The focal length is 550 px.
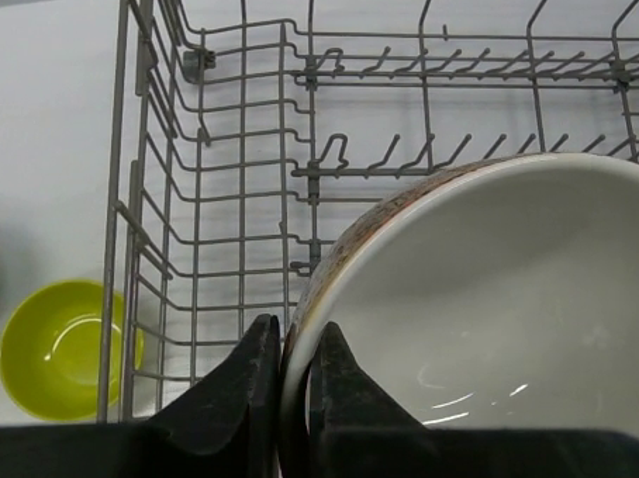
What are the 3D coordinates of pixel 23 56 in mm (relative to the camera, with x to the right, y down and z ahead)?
(-298, -183, 564)

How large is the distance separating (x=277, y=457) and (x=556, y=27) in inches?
23.30

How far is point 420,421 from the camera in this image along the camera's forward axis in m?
0.169

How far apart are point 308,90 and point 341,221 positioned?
13.2 cm

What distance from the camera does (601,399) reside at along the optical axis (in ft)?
0.500

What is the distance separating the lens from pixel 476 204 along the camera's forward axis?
0.457 ft

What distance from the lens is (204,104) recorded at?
542 millimetres

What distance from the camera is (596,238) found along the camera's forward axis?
13.8 cm

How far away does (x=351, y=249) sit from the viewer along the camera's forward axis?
113mm

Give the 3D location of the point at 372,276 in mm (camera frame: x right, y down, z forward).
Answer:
(15, 11, 155)

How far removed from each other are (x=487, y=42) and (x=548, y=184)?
48.6cm

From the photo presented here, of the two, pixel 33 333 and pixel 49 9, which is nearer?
pixel 33 333

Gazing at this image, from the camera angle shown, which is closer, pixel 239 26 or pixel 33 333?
pixel 33 333

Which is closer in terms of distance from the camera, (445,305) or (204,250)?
(445,305)

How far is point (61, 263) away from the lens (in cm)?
50.1

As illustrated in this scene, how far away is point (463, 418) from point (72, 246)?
0.435m

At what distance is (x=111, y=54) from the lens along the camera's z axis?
1.866ft

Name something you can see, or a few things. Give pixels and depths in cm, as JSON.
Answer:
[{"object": "lime bowl", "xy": [69, 349], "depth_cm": 47.0}]
